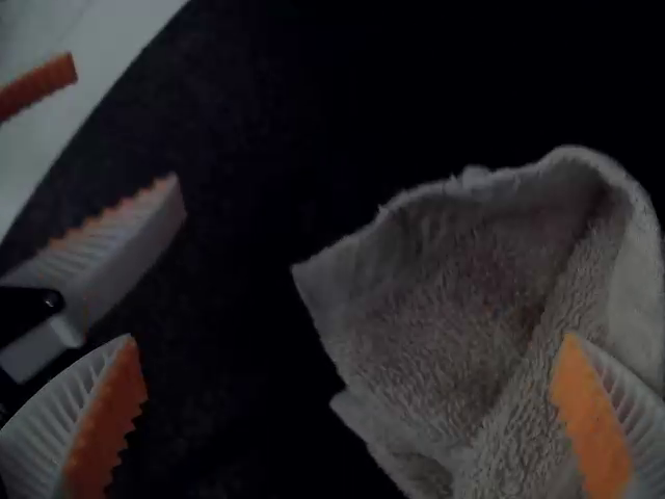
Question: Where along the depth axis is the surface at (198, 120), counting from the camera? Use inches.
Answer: 11.1 inches

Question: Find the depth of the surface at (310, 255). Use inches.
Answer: 8.9 inches

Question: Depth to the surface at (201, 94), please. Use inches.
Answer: 11.3 inches

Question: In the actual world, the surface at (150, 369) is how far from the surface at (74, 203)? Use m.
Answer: 0.135 meters

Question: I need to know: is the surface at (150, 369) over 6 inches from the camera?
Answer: Yes

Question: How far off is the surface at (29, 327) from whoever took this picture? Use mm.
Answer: 101 millimeters

